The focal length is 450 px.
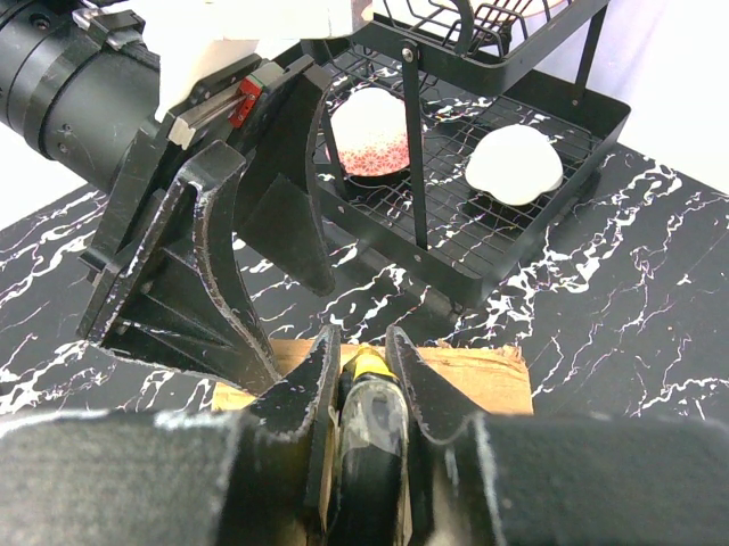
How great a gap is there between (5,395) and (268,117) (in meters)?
0.42

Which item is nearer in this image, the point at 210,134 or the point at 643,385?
the point at 210,134

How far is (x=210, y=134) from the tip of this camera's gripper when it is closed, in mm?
88

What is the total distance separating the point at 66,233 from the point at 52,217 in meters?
0.04

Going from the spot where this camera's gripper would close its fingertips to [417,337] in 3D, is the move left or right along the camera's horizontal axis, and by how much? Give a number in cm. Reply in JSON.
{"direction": "right", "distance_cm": 4.6}

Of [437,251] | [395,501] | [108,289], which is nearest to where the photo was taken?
[395,501]

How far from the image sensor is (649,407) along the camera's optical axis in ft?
1.16

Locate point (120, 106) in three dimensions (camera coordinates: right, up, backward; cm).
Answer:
(-8.7, 6.0, -15.4)

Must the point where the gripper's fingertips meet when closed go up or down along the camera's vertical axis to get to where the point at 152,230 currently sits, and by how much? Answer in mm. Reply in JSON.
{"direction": "up", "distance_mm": 33}

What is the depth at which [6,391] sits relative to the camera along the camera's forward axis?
423 millimetres

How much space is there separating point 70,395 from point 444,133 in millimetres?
504

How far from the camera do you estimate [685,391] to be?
0.36 meters

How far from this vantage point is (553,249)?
1.479ft

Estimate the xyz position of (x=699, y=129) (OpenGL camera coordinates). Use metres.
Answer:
(0.352, 0.158, -0.468)

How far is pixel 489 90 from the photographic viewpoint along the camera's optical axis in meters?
0.23

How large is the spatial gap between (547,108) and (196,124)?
49.2cm

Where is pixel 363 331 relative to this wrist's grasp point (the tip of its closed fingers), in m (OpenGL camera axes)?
(-0.003, -0.031, -0.270)

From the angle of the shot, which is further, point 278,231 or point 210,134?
point 278,231

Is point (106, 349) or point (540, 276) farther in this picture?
point (540, 276)

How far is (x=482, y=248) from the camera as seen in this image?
46.1cm

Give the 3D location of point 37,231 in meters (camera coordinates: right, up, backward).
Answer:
(-0.411, 0.057, -0.546)

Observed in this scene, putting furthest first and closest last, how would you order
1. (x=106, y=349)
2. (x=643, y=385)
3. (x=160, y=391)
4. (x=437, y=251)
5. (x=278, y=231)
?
(x=437, y=251) → (x=160, y=391) → (x=643, y=385) → (x=278, y=231) → (x=106, y=349)

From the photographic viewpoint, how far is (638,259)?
0.43 m

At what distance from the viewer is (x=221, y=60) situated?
0.466 ft

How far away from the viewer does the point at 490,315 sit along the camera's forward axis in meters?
0.42

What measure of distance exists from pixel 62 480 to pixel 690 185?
593 millimetres

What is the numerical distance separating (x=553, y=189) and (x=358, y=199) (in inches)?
8.28
